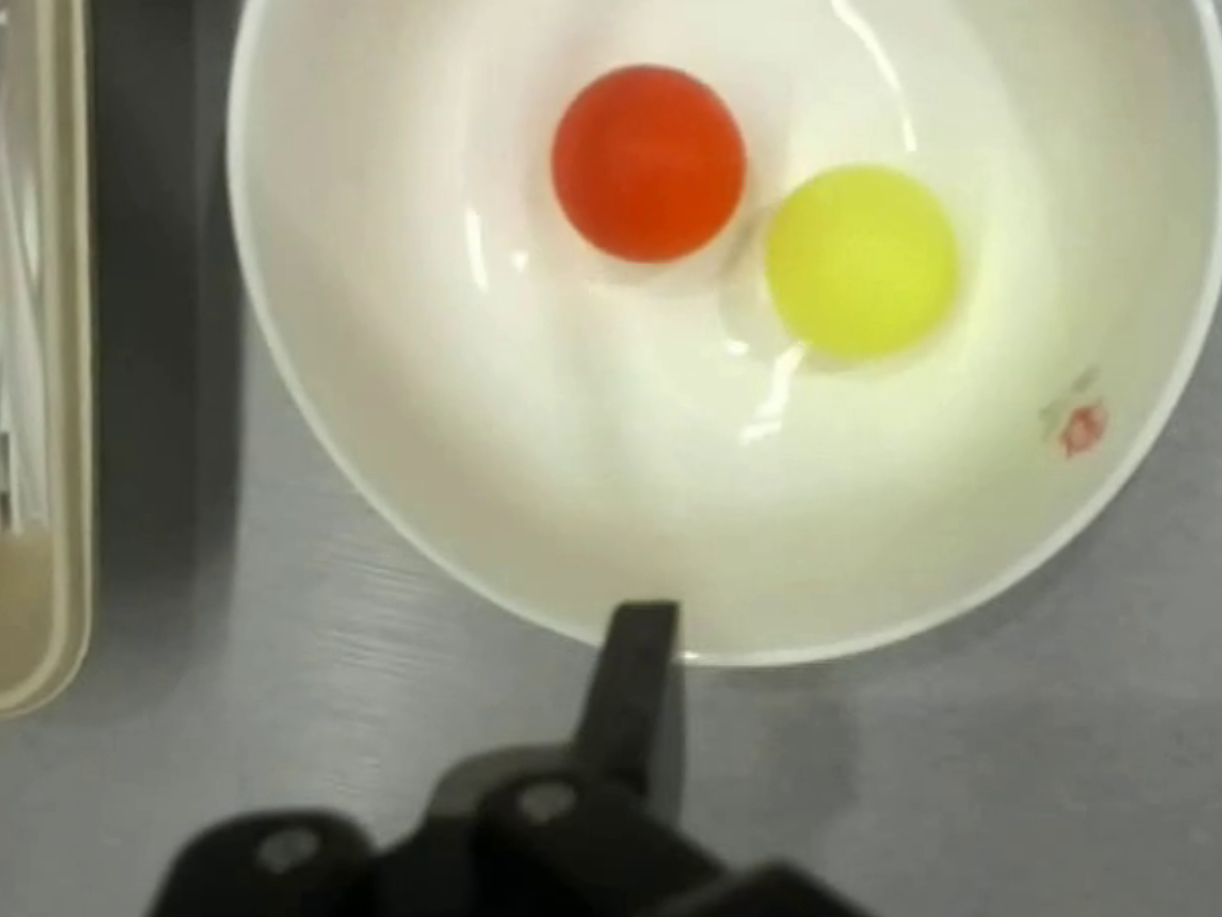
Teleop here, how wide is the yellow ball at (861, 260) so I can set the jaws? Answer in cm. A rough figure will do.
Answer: 4 cm
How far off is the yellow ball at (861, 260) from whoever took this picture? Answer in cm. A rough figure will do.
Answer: 29 cm
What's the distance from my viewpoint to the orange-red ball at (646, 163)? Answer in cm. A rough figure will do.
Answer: 29 cm
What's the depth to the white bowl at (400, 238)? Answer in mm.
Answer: 306 mm
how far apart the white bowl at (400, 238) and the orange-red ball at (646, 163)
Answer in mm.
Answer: 56 mm
